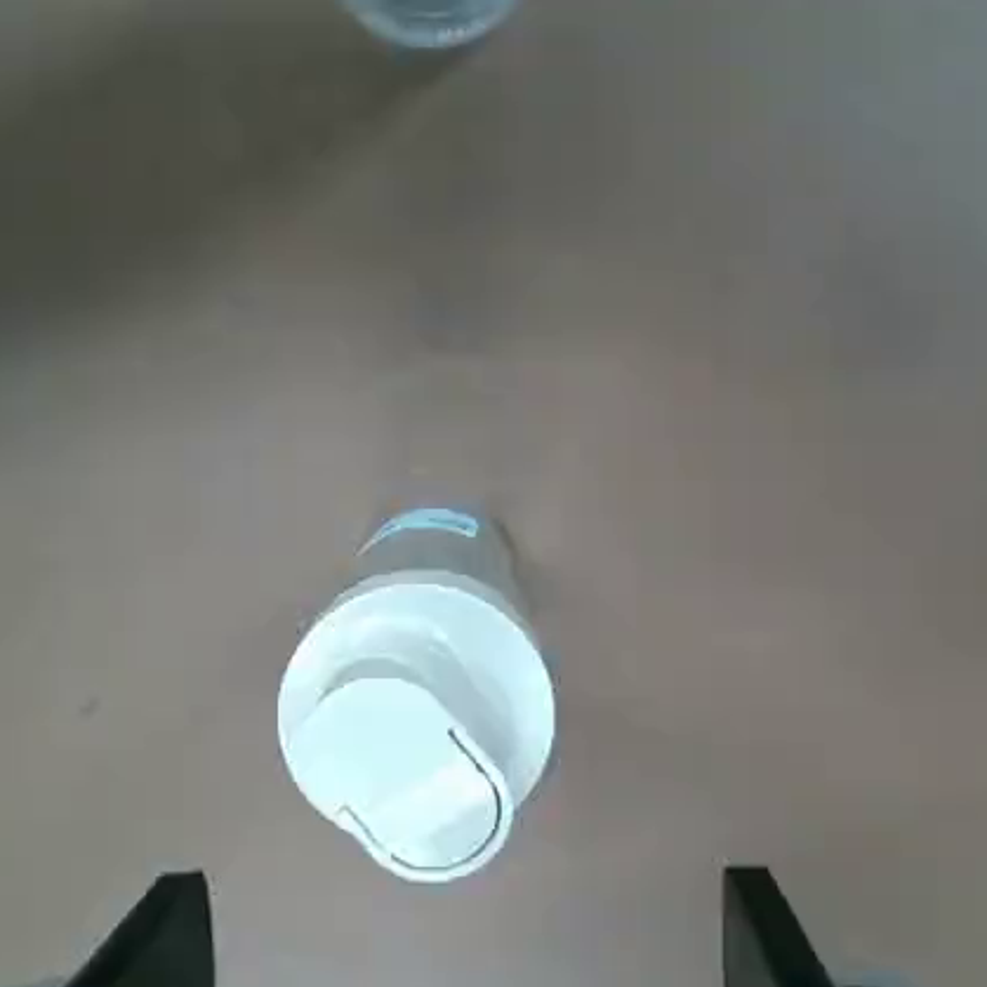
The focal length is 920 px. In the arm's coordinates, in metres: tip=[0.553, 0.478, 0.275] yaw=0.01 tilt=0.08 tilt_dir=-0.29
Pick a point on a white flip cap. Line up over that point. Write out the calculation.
White flip cap: pixel (420, 736)
Spot straight below the gripper: (474, 839)
Offset right in the picture ≈ -0.010 m
Offset up in the picture ≈ 0.021 m
Picture right, in the arm's axes = (cos(yaw), sin(yaw)) = (cos(0.01), sin(0.01)) = (1.000, 0.010)
Picture up, in the arm's axes = (-sin(yaw), cos(yaw)) = (-0.010, 1.000)
Move = offset right × picture right + offset up × picture up = -0.010 × (1.000, 0.010) + 0.021 × (-0.010, 1.000) = (-0.010, 0.021) m
Goal = tip + move = (0.553, 0.478) + (-0.010, 0.021) = (0.543, 0.499) m
Distance to move = √((-0.010)² + 0.021²) = 0.023 m
Lined up before the move (within 0.02 m)? 0.023 ≥ 0.02, so no
